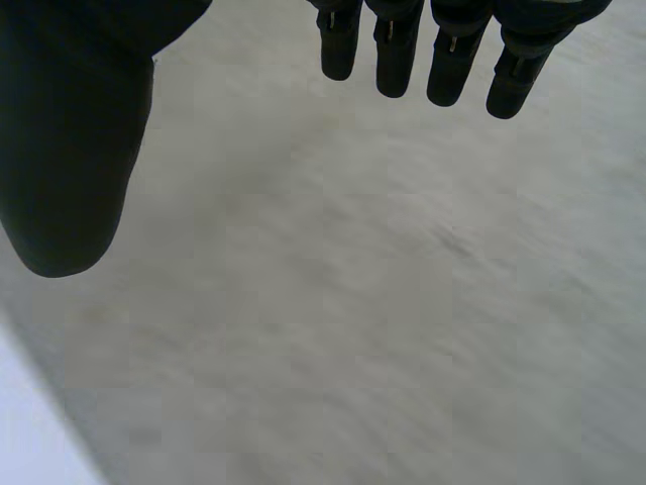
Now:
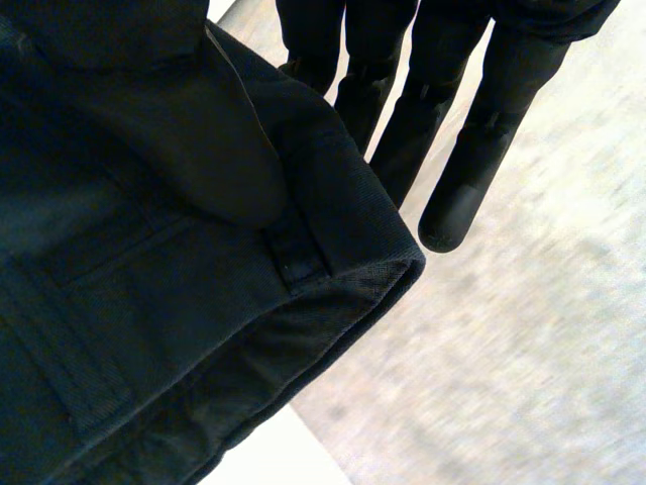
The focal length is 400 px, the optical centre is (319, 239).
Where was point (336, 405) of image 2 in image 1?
[136, 422]
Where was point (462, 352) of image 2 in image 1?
[303, 349]
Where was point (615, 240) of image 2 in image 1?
[463, 231]
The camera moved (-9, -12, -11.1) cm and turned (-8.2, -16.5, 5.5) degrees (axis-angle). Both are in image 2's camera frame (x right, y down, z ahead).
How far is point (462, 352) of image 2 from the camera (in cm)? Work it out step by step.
Same point in image 1: (303, 349)
Lens distortion: small
With the camera's turn undone = (303, 349) rotated by (8.2, 16.5, -5.5) degrees = (427, 287)
Parallax in y = 287 - 352 = -65 px
Pixels from centre = 287 - 239 = 48 px
Depth = (focal length · move down - pixels from centre · move ahead) / parallax = (400 · (-12) - 48 · (-11.1)) / (-65) = (-4800 - (-532.8)) / (-65) = -4267.2 / (-65) = 65.6 cm
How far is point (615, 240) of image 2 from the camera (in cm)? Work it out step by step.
Same point in image 1: (463, 231)
Lens distortion: small
With the camera's turn undone = (463, 231) rotated by (8.2, 16.5, -5.5) degrees = (612, 144)
Parallax in y = 144 - 240 = -96 px
Pixels from centre = 144 - 239 = -95 px
Depth = (focal length · move down - pixels from centre · move ahead) / parallax = (400 · (-12) - (-95) · (-11.1)) / (-96) = (-4800 - 1054.5) / (-96) = -5854.5 / (-96) = 61.0 cm
